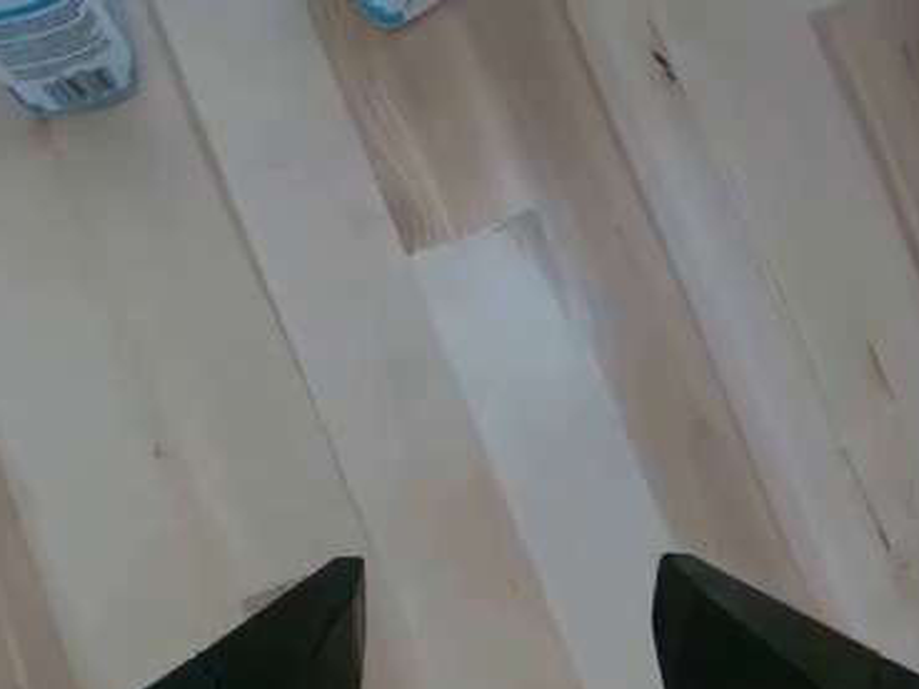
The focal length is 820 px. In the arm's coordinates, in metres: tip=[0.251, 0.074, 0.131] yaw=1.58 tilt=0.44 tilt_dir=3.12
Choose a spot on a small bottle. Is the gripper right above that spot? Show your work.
Small bottle: pixel (53, 48)
Spot straight below the gripper: (463, 552)
Error right in the image ≈ -0.111 m
Error up in the image ≈ 0.133 m
Image right, in the arm's axes = (cos(yaw), sin(yaw)) = (cos(1.58), sin(1.58)) = (-0.009, 1.000)
Image up, in the arm's axes = (-sin(yaw), cos(yaw)) = (-1.000, -0.009)
Move = error right · image right + error up · image up = -0.111 · (-0.009, 1.000) + 0.133 · (-1.000, -0.009) = (-0.132, -0.112) m
Target = tip + move = (0.251, 0.074) + (-0.132, -0.112) = (0.119, -0.038) m
Distance to move = √((-0.132)² + (-0.112)²) = 0.173 m
Lined up (within 0.02 m)? 0.173 ≥ 0.02, so no
